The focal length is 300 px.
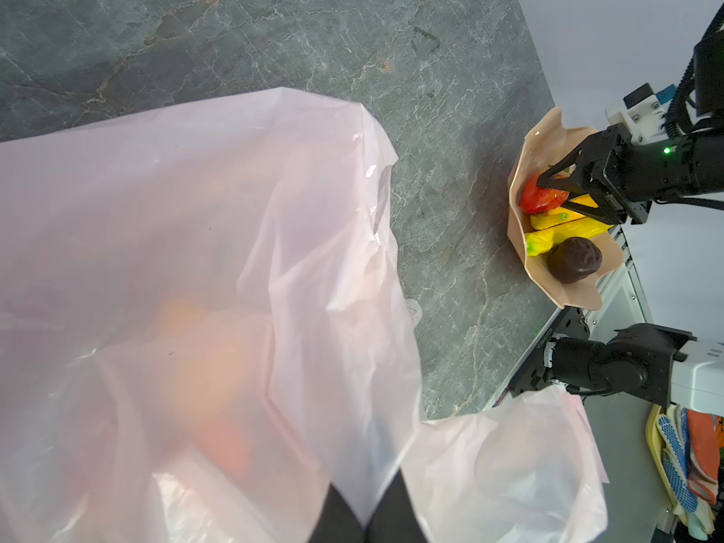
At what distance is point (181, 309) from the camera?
238mm

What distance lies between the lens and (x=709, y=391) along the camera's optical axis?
30.7 cm

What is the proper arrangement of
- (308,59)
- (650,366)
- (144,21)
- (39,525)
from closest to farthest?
(39,525) < (144,21) < (308,59) < (650,366)

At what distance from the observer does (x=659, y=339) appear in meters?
0.351

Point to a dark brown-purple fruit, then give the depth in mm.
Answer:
(575, 259), 413 mm

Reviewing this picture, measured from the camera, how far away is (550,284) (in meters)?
0.422

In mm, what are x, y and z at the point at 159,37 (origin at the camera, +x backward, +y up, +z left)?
(-243, 177, 164)

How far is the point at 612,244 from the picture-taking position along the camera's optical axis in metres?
0.456

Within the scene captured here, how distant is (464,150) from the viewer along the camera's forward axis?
0.402 metres

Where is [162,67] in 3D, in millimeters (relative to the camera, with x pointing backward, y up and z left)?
(-243, 155, 162)

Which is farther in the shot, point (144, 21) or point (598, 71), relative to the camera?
point (598, 71)

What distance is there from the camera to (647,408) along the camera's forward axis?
2.011 feet

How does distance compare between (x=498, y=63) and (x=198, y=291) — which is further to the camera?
(x=498, y=63)

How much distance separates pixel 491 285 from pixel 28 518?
461 millimetres

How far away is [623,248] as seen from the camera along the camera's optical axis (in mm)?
608

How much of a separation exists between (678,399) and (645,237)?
15.03 inches

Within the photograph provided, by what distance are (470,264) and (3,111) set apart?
43.8cm

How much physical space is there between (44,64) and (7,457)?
243mm
